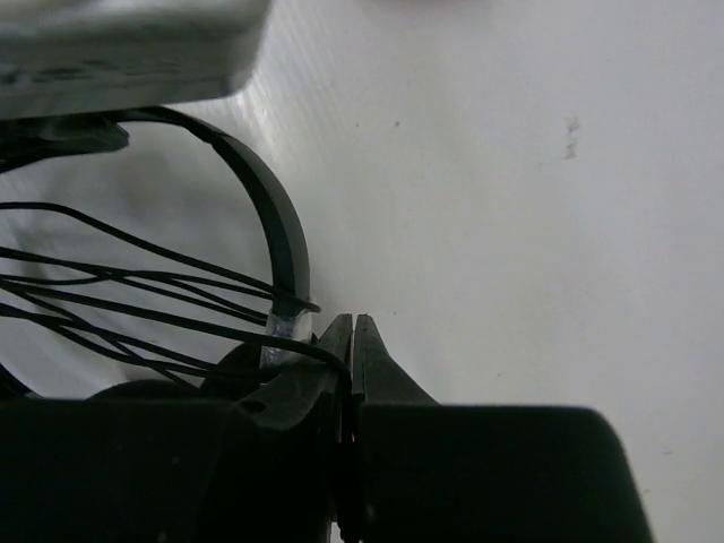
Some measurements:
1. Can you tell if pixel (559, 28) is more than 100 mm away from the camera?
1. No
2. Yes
2
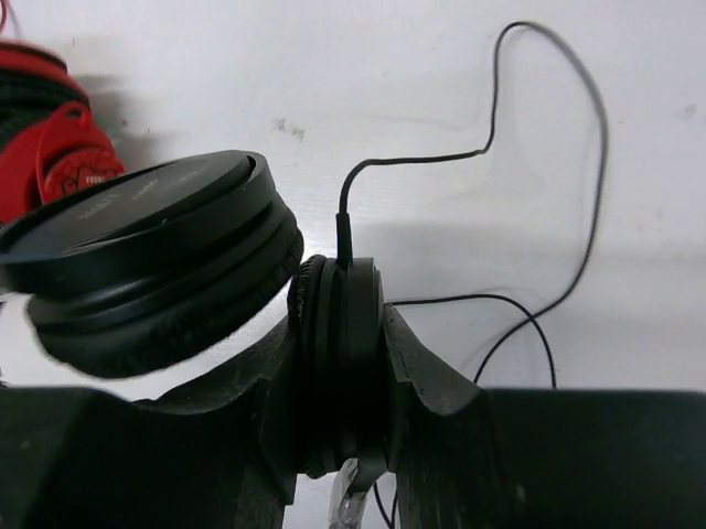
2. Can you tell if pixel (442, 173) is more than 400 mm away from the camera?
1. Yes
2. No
2
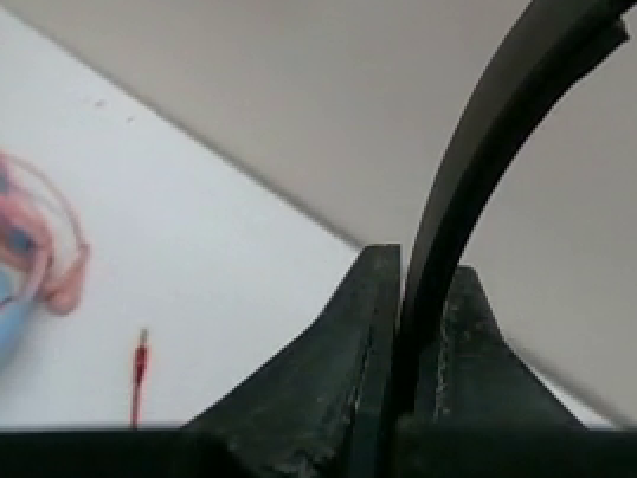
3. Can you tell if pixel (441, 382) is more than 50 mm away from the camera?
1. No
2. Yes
2
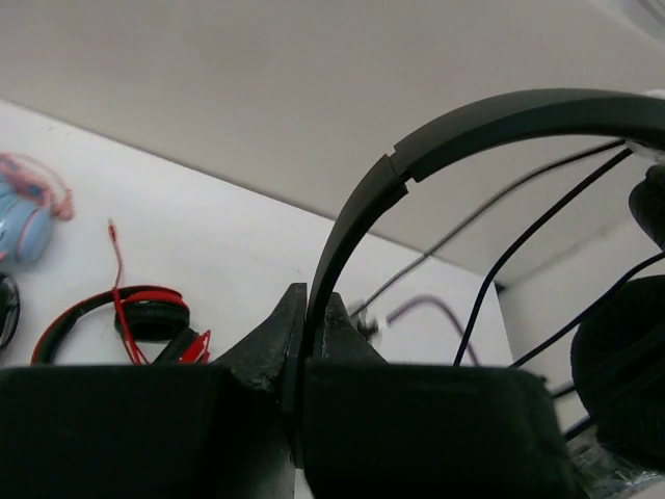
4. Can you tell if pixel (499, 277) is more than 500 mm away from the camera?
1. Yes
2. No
1
